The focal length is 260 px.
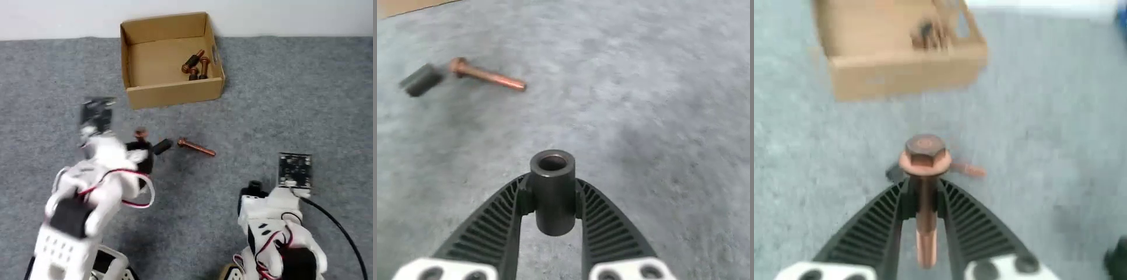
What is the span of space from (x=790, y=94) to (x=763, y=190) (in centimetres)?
11.5

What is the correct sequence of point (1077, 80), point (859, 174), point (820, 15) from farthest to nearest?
point (1077, 80), point (820, 15), point (859, 174)

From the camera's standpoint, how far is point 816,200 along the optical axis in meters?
0.26

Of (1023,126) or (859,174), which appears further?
(1023,126)

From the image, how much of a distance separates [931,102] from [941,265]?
0.20 metres

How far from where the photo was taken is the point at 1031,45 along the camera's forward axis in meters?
0.45

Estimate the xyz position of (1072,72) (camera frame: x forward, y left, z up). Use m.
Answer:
(0.447, -0.226, 0.115)

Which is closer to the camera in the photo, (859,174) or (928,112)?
(859,174)

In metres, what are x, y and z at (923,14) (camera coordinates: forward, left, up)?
(0.423, 0.025, 0.201)

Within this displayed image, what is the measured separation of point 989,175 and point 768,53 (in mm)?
313

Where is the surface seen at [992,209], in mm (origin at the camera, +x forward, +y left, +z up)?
(305, -62, -81)

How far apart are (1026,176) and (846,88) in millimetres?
244

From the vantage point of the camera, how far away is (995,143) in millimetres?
348

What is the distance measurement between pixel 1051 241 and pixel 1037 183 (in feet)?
0.22

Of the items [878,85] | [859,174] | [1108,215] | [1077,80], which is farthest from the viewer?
[1077,80]

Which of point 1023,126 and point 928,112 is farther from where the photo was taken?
point 1023,126

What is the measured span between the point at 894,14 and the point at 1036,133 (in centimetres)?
27.9

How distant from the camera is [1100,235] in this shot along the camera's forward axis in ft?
1.07

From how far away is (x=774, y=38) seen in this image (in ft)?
1.11

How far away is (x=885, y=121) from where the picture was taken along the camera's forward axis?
1.061ft

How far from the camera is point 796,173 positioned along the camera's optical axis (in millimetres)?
271

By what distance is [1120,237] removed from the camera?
0.33 m

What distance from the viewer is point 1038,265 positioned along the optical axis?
0.07m
